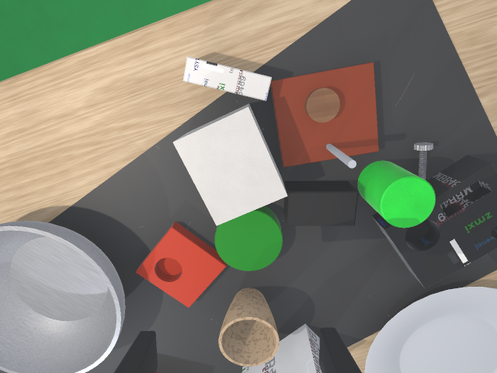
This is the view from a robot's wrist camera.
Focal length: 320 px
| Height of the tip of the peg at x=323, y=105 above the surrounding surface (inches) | 0.3 |
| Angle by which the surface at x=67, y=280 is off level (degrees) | 0 |
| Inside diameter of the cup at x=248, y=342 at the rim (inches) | 1.8 |
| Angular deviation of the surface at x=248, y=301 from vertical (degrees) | 10 |
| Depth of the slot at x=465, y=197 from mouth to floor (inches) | 0.5 |
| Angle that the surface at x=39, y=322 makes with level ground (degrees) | 38 |
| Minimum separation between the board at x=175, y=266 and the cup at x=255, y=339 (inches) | 1.1 |
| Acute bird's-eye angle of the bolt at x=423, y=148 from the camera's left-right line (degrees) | 83 |
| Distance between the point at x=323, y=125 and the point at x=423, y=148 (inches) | 3.4 |
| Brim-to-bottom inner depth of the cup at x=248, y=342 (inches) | 2.0 |
